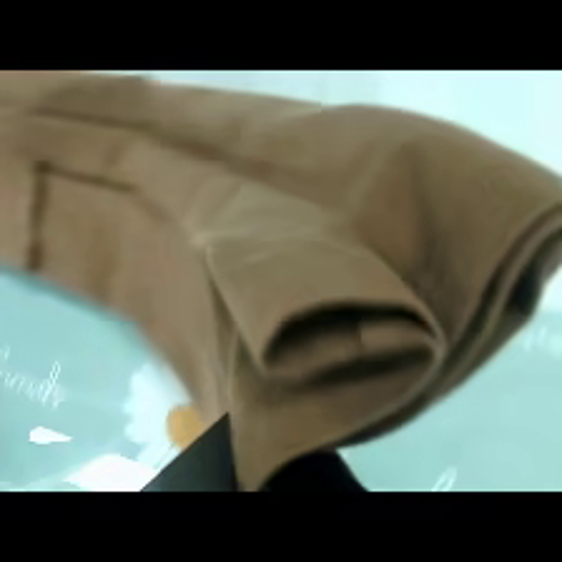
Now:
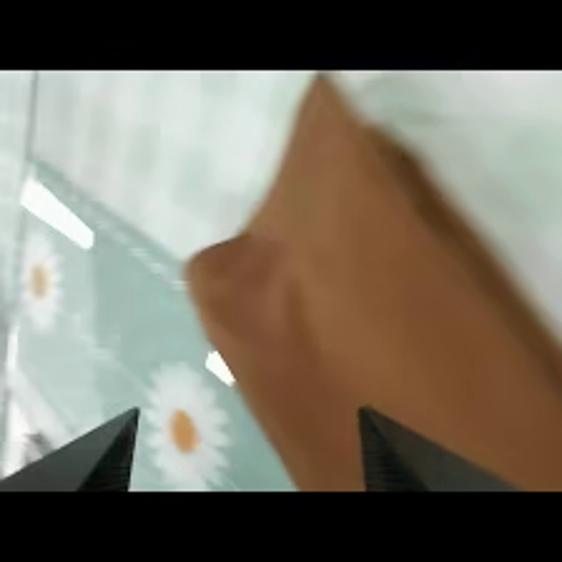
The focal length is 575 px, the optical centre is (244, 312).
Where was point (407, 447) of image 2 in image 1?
on the gripper
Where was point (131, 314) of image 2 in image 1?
out of view
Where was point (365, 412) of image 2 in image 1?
on the gripper
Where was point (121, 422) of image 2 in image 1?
on the gripper
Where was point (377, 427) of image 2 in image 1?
on the gripper
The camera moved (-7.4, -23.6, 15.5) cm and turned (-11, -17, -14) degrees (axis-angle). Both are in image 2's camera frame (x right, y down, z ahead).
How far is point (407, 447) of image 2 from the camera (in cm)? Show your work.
Match in image 1: it moves with the camera, so can't triangulate
Estimated depth: about 15.9 cm
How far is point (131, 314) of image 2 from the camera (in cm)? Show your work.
Match in image 1: out of view, so can't triangulate
Estimated depth: about 54.6 cm
